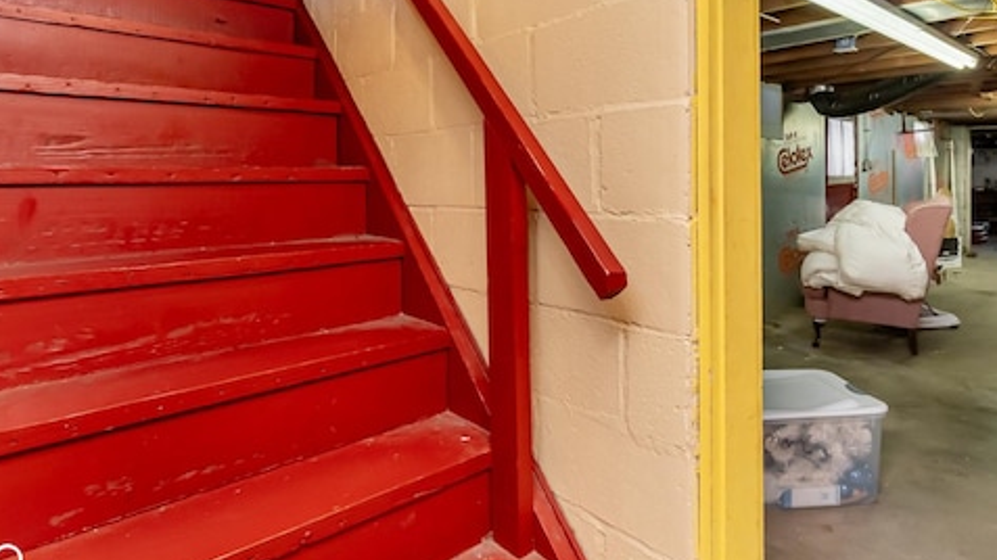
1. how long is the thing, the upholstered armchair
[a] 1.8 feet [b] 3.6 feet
b
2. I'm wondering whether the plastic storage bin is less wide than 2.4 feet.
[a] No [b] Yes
b
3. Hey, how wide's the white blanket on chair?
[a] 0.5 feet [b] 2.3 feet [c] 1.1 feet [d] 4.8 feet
b
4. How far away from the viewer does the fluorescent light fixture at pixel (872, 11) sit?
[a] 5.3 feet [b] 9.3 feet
b
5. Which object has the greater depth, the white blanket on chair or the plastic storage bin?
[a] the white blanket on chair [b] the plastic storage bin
a
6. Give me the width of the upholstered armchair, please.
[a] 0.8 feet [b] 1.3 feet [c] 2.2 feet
c
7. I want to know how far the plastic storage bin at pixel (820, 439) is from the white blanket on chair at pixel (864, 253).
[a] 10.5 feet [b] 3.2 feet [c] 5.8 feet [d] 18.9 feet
c
